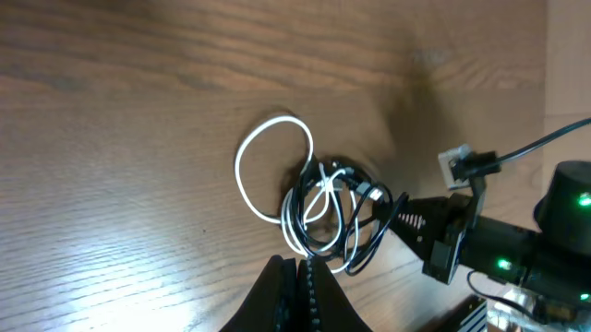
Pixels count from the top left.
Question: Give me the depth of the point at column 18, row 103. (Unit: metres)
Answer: 0.182

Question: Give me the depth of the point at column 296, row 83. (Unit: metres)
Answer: 0.302

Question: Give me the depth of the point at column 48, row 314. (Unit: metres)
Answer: 0.198

